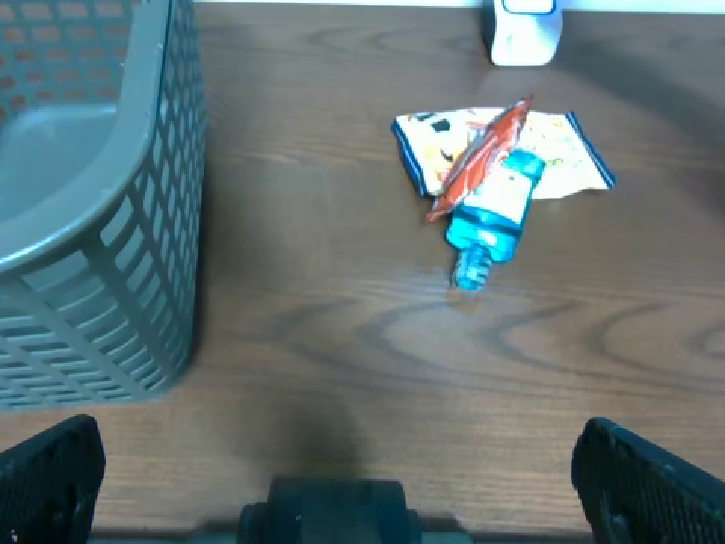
Input: Tell me the distance from the viewpoint to the point at 453,102. Round it.
Output: Around 0.64 m
Input: Tell me the distance from the viewpoint to the point at 327,58. Round it.
Output: Around 0.67 m
Input: Tell me the distance from the viewpoint to the point at 639,516. Round it.
Output: Around 0.08 m
Input: Tell me the distance from the viewpoint to the point at 166,383. Round it.
Output: Around 0.38 m
Input: Tell me the distance from the viewpoint to the point at 453,325. Round it.
Output: Around 0.46 m
Input: Tell me the distance from the viewpoint to the point at 416,133. Round it.
Output: Around 0.56 m
Input: what is distance of the point at 343,407 to the camera
Round it.
Output: Around 0.41 m
